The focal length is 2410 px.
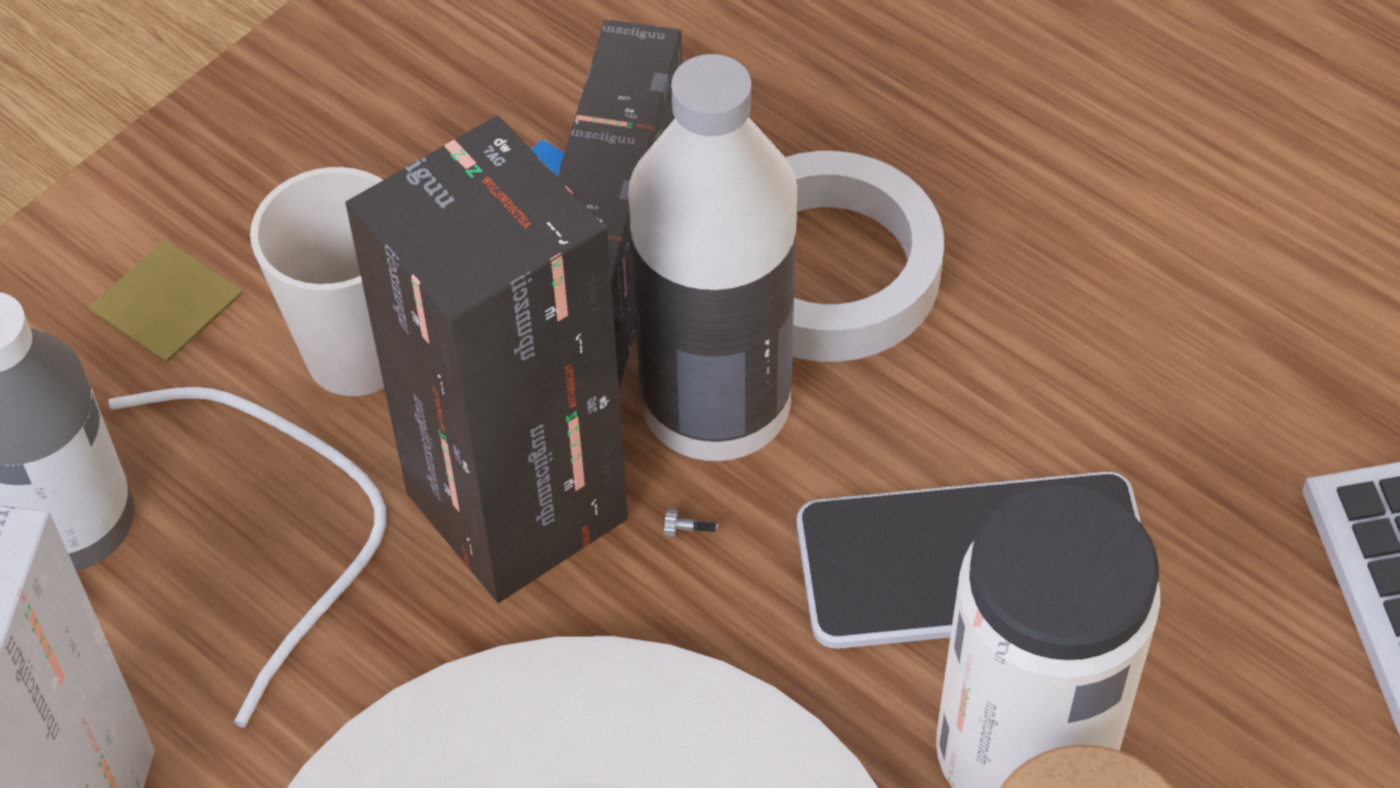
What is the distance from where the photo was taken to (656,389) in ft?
3.402

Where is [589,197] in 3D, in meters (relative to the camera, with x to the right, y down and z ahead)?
(-0.048, -0.085, 1.042)

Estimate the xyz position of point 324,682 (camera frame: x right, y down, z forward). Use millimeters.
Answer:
(-156, 120, 1002)

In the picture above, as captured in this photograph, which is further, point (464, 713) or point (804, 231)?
point (804, 231)

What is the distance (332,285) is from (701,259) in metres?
0.165

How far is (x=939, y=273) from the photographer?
1.099 m

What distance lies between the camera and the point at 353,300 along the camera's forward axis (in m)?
1.015

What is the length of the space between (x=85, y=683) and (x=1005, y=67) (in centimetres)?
55.3

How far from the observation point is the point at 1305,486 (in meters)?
1.041

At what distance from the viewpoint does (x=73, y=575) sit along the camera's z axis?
865 millimetres

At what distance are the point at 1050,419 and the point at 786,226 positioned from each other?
18.7cm

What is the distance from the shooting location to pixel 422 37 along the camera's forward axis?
1210mm

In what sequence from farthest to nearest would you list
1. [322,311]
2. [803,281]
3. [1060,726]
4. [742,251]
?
1. [803,281]
2. [322,311]
3. [742,251]
4. [1060,726]

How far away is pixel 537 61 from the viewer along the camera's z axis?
1.199 metres

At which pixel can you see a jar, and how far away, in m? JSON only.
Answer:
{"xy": [1046, 632], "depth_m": 0.839}

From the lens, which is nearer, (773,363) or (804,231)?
(773,363)

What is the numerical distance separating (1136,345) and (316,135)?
40.6 cm

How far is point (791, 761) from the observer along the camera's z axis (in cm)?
96.0
